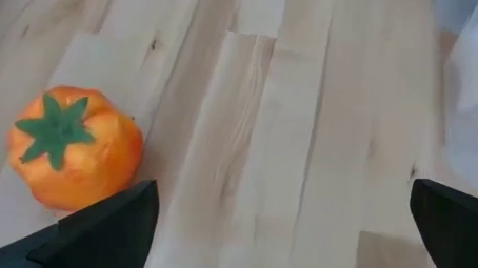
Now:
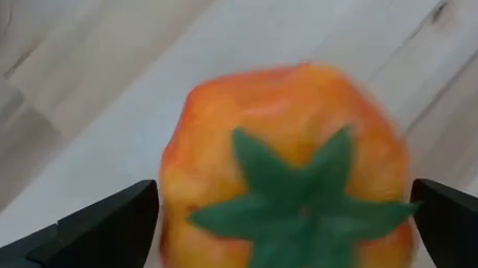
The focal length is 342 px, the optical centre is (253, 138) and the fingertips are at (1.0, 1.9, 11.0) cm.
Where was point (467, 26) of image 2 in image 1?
[170, 44]
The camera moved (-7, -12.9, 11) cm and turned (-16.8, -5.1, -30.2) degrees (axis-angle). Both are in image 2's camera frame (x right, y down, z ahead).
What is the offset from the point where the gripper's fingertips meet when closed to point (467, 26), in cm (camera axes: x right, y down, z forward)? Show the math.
Same point in image 1: (170, 44)
Lens distortion: small
Without the rotation = (170, 44) rotated by (16.8, 5.1, 30.2) degrees = (285, -97)
Shift in x = 285 − 467 = -182 px
Pixels from centre = 285 − 253 = 32 px
Depth = (focal length × move right − pixels from centre × move ahead) / shift = (342 × (-7) − 32 × 11) / (-182) = (-2394 − 352) / (-182) = -2746 / (-182) = 15.1 cm
Right of the camera ≈ 9.6 cm
Down from the camera ≈ -5.0 cm
From the fingertips = (right, down, depth) − fingertips = (9.6, -5.0, 15.1) − (1.0, 1.9, 11.0) = (8.6, -6.9, 4.1) cm
Would the fingertips close on that exact spot? no
